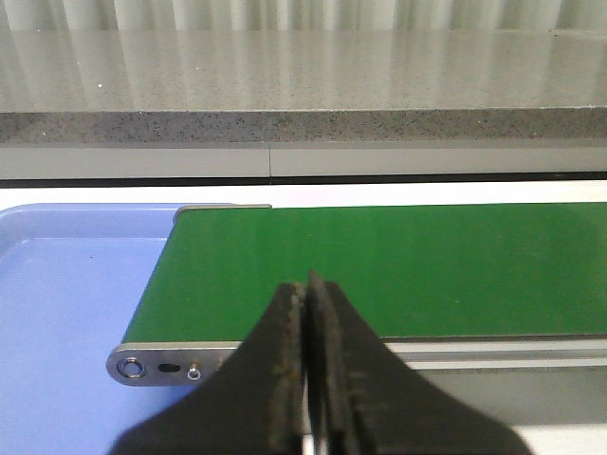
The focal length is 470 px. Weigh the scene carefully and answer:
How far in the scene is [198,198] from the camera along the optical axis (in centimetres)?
55.3

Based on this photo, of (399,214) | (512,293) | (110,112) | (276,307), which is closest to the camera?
(276,307)

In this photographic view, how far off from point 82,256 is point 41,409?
0.559ft

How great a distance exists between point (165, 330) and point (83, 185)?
380 mm

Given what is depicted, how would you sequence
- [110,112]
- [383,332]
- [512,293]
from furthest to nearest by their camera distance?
[110,112] → [512,293] → [383,332]

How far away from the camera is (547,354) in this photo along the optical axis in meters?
0.270

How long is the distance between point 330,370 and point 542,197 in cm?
54.9

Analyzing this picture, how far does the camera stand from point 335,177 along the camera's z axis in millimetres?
590

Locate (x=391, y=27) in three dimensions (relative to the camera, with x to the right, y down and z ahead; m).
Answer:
(0.194, -0.402, 1.047)

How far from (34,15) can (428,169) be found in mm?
957

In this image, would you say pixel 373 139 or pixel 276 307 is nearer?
pixel 276 307

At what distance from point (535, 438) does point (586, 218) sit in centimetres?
17.3

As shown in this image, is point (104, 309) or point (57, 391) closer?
point (57, 391)

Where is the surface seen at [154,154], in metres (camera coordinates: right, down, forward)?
(-0.181, -0.065, 0.567)

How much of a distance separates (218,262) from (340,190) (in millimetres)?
273

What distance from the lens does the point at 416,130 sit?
550 millimetres

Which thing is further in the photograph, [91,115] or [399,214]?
[91,115]

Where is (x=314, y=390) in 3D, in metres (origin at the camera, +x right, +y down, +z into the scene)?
(0.002, 0.040, 0.103)

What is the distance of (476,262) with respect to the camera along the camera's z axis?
32.2 centimetres

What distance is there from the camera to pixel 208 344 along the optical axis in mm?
259

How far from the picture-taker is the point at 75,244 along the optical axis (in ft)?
1.516

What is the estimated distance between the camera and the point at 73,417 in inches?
11.65

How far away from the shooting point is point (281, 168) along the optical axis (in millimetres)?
580
